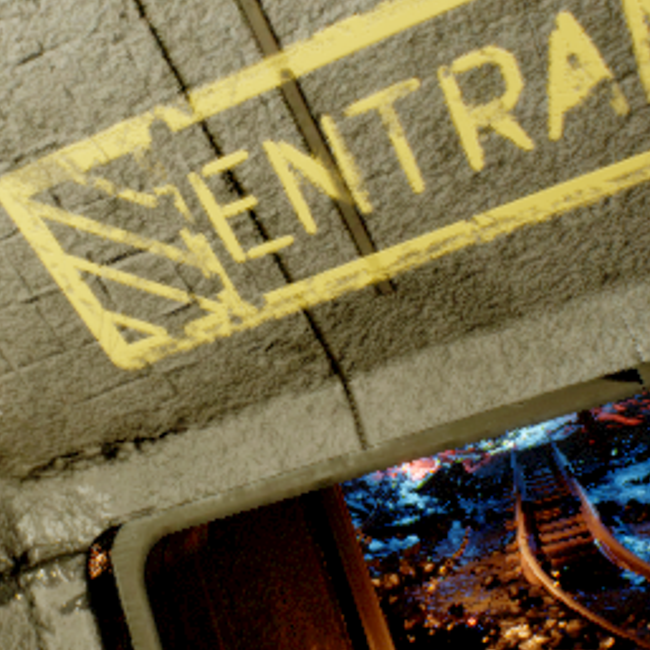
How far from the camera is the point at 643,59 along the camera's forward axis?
1.06 m

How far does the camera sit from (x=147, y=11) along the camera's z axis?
96cm

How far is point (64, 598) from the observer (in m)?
1.45

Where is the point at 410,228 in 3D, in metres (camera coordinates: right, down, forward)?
(0.12, -0.14, 1.19)

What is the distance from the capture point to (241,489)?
150 cm

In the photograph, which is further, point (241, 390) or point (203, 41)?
point (241, 390)

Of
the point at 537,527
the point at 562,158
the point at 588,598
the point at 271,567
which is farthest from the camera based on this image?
the point at 537,527

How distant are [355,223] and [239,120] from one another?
23cm

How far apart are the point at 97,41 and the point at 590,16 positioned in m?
0.62

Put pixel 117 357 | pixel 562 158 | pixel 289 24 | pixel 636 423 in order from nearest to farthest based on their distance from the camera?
1. pixel 289 24
2. pixel 562 158
3. pixel 117 357
4. pixel 636 423

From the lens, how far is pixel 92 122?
1.05 m

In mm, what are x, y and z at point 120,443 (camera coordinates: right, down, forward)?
(-363, 204, 1415)

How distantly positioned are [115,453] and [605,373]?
81 centimetres

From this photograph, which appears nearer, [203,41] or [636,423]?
[203,41]

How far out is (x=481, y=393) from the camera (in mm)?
1319

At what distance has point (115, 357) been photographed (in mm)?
1298

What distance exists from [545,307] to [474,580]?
371 inches

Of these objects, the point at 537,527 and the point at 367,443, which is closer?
the point at 367,443

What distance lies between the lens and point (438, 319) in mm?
1294

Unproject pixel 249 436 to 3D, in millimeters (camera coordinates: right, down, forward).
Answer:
(-134, 182, 1391)

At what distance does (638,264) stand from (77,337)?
0.86m

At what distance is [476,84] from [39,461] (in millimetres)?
975

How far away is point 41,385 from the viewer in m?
1.32
